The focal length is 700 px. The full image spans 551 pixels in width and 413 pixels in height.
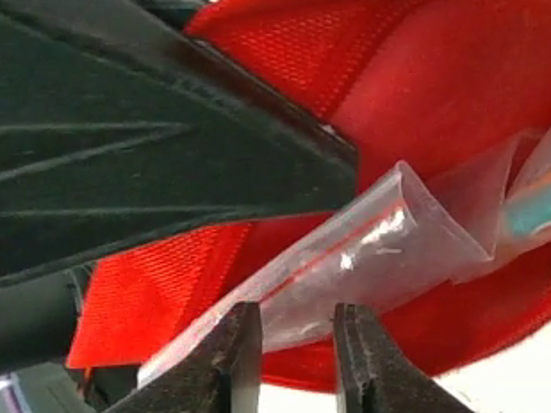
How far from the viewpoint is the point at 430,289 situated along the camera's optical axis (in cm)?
13.9

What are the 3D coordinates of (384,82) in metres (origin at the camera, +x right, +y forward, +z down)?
(0.019, 0.125, -0.022)

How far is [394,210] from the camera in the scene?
127 millimetres

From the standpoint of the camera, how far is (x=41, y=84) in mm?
106

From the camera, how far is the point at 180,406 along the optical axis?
3.54 inches

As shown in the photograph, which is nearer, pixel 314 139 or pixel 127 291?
pixel 314 139

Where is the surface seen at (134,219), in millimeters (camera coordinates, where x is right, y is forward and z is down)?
(-26, 131, 3)

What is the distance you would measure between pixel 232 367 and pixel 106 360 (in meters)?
0.082

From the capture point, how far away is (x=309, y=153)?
124 mm

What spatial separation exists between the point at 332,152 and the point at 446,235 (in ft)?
0.085

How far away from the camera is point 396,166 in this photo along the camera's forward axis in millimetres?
131

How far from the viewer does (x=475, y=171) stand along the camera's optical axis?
0.452 ft

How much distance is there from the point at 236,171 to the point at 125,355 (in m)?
0.072

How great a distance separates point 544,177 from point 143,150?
7.0 cm

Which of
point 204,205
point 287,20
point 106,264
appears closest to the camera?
point 287,20

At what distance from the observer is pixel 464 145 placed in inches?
5.48

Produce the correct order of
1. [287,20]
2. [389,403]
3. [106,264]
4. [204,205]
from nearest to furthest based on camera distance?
[389,403], [287,20], [204,205], [106,264]

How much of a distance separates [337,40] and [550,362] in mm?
172

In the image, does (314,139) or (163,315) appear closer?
(314,139)

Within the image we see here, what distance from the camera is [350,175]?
0.131m

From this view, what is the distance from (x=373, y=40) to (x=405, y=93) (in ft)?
0.051

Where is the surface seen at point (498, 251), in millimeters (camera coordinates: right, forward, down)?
(41, 127, 8)

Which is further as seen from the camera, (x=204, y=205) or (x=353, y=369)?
(x=204, y=205)
